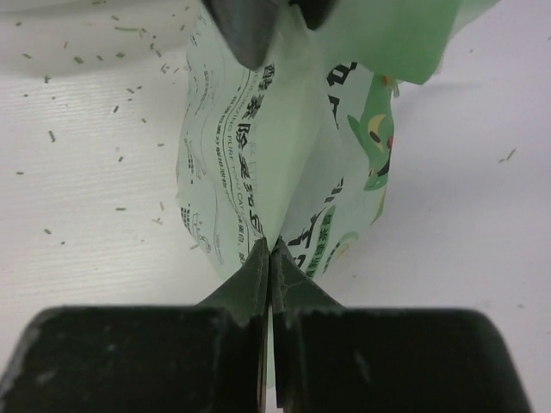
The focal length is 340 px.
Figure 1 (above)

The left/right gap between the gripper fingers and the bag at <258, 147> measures 0.5 cm to the left.
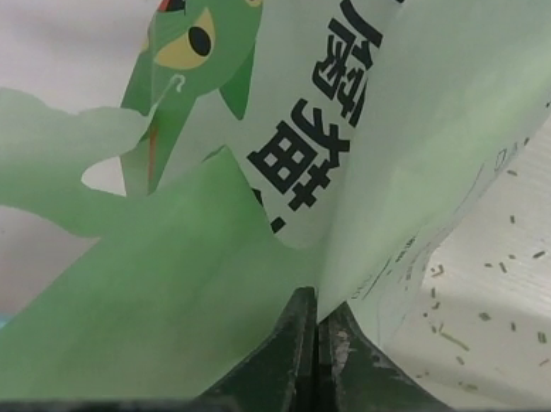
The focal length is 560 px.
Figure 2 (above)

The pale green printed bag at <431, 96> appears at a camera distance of 11.9 cm.
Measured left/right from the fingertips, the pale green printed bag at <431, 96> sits 2.5 cm to the right.
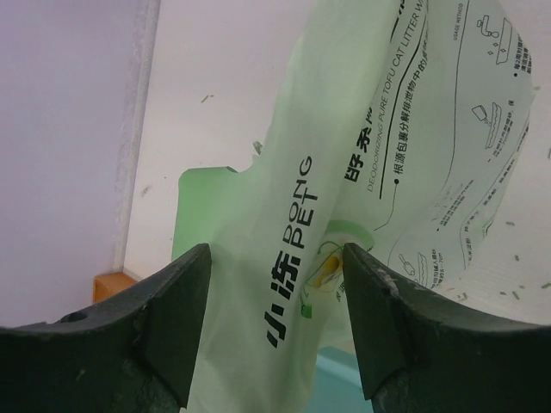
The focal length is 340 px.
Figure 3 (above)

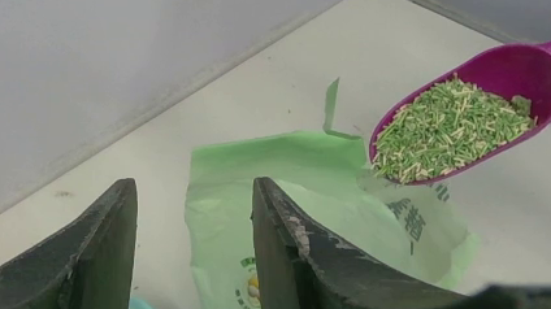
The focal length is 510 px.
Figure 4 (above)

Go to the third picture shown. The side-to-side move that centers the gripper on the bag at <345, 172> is 2.4 cm to the right.
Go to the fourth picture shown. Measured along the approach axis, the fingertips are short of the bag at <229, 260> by 8.1 cm.
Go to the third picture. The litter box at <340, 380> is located 14.0 cm from the end effector's fingertips.
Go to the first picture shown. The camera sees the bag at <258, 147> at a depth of 12.9 cm.
